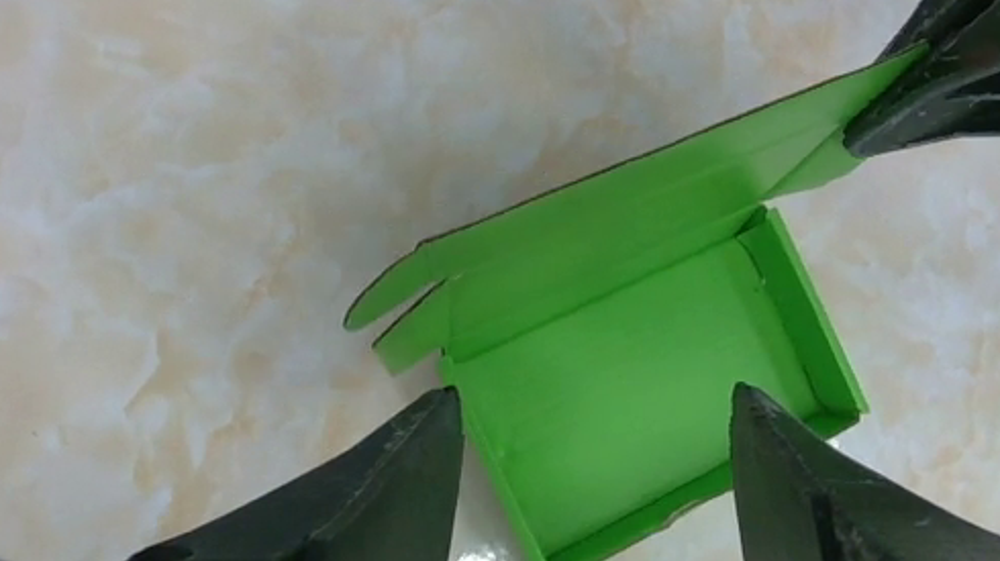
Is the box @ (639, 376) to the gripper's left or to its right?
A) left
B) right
B

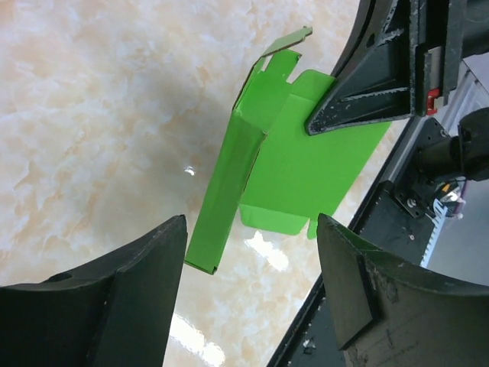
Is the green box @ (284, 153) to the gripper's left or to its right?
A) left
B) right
B

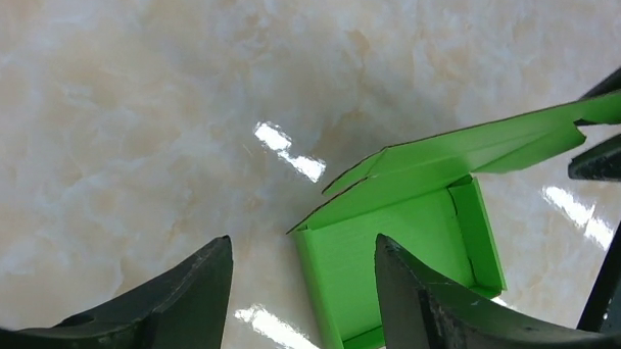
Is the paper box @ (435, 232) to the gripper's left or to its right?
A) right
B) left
A

